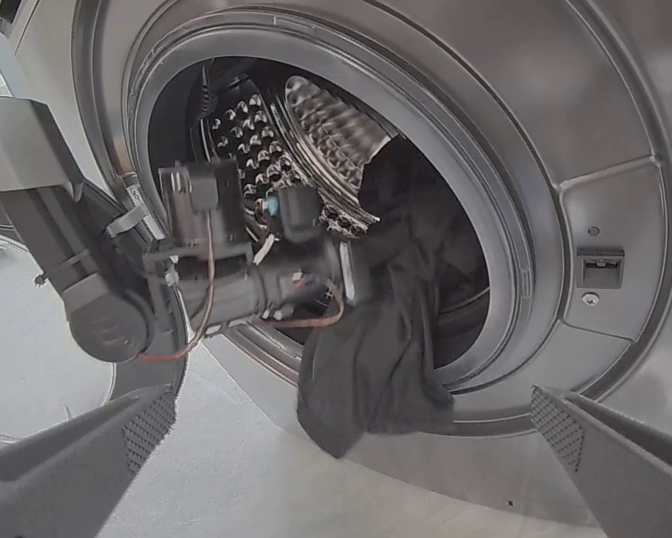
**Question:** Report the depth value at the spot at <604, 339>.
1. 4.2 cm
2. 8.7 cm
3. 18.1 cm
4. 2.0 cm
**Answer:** 3

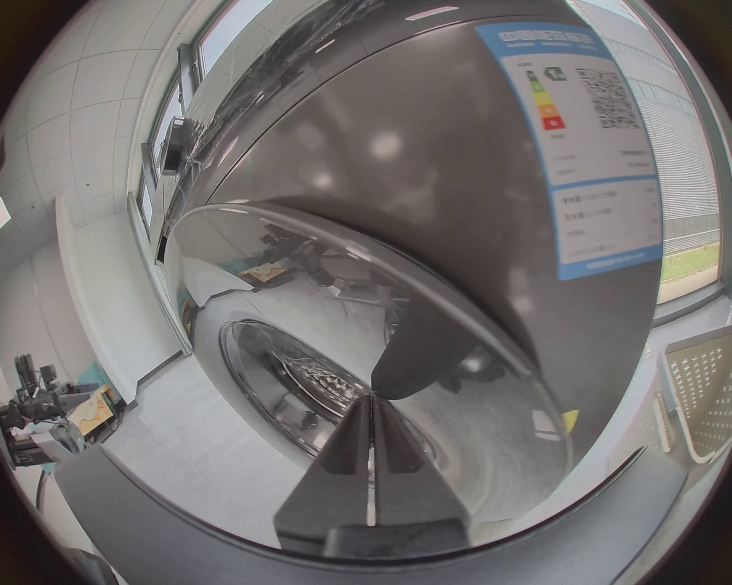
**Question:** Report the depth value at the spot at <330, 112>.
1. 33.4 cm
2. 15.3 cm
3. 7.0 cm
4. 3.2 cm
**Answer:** 3

